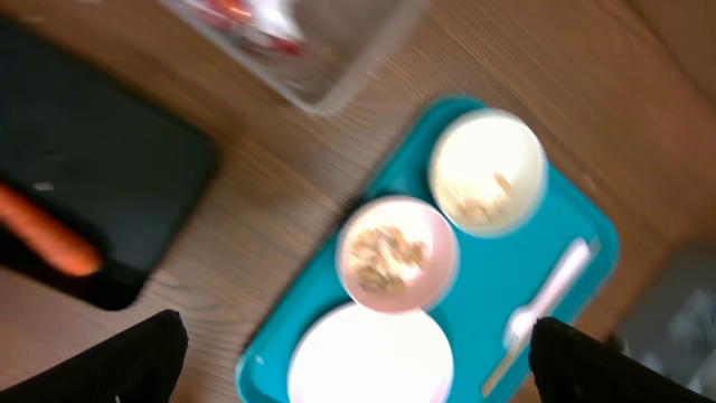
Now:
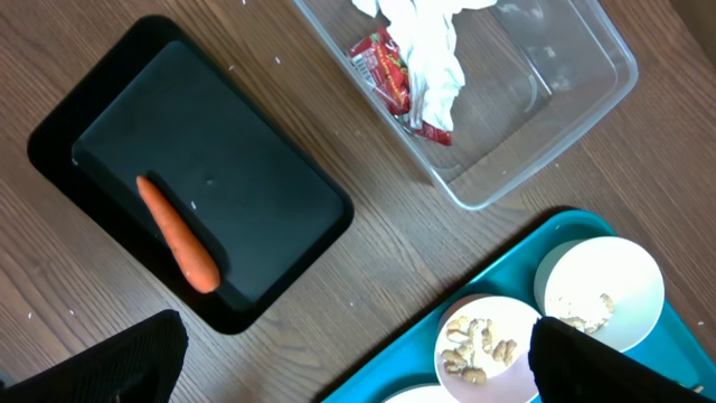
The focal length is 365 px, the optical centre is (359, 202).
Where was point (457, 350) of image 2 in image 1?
[371, 267]
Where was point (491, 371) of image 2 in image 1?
[408, 276]
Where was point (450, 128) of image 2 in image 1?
[293, 35]
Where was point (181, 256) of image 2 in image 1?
[41, 244]
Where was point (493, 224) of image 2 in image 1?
[375, 131]
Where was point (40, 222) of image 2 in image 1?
out of view
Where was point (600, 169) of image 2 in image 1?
[467, 51]
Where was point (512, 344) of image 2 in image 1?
[422, 245]
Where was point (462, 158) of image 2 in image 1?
[325, 69]
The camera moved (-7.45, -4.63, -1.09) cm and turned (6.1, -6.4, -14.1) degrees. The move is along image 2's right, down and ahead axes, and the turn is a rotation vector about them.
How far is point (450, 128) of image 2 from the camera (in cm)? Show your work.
In image 1: (293, 35)
Lens distortion: small
Corrected for the turn = (293, 35) rotated by (-6.1, 6.4, 14.1) degrees = (372, 75)
Parallax in x = 372 - 450 = -78 px
Pixels from centre = 372 - 359 = 13 px
Depth = (focal length × move right - pixels from centre × move ahead) / parallax = (365 × (-7.45) - 13 × (-1.09)) / (-78) = (-2719.25 - (-14.17)) / (-78) = -2705.08 / (-78) = 34.7 cm
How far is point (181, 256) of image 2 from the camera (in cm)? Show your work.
In image 1: (41, 244)
Lens distortion: small
Corrected for the turn = (41, 244) rotated by (-6.1, 6.4, 14.1) degrees = (100, 210)
Parallax in x = 100 - 181 = -81 px
Pixels from centre = 100 - 359 = -259 px
Depth = (focal length × move right - pixels from centre × move ahead) / parallax = (365 × (-7.45) - (-259) × (-1.09)) / (-81) = (-2719.25 - 282.31) / (-81) = -3001.56 / (-81) = 37.1 cm
